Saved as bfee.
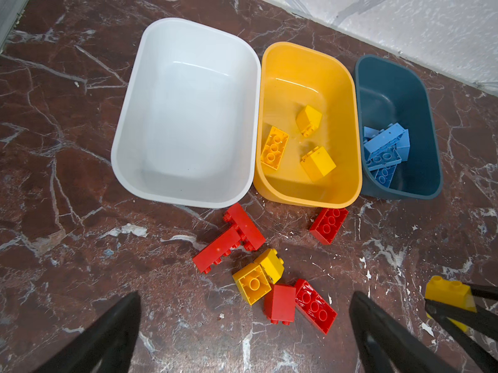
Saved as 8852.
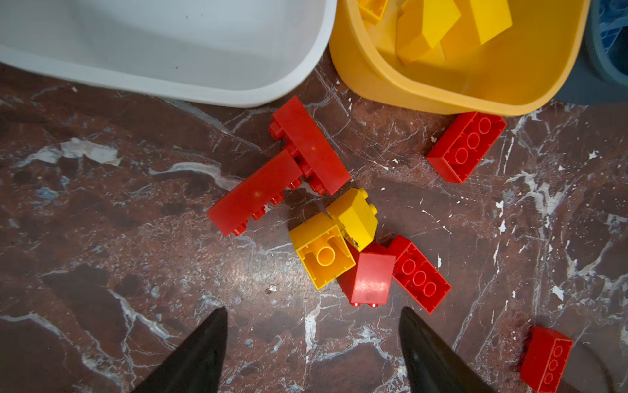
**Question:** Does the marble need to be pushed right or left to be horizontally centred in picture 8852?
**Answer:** right

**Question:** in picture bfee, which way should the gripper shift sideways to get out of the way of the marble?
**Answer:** right

